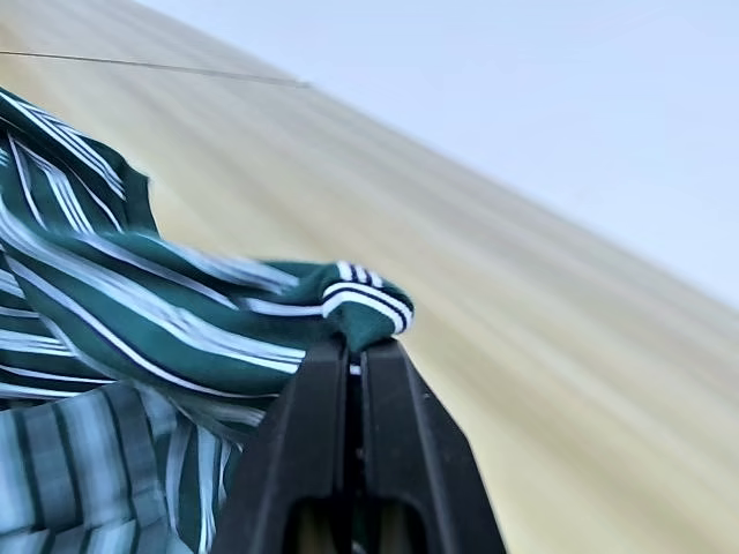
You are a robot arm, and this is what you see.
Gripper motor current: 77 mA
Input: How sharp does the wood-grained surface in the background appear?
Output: Blurred, as if by motion
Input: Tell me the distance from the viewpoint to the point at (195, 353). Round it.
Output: 4 in
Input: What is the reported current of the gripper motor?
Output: The reported gripper motor current is 77 mA.
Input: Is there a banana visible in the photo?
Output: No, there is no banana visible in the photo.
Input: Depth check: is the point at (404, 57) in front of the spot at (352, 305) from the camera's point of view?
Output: no
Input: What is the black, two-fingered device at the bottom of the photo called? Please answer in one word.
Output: Gripper
